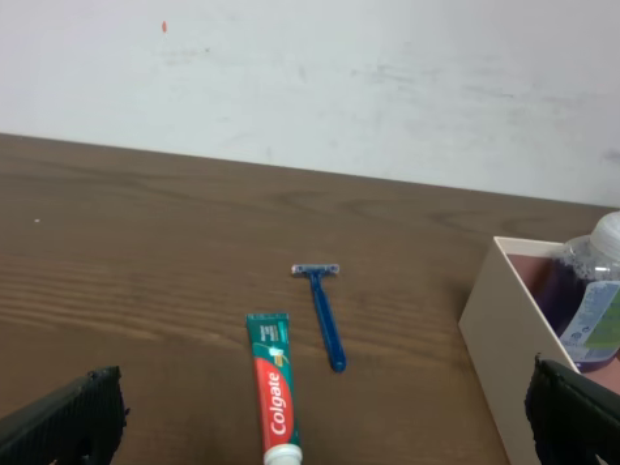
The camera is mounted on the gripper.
Must the jaws be moved left so they line up with the toothpaste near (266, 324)? Answer: yes
Estimate depth: the toothpaste. Answer: The camera is 12.8in from the toothpaste.
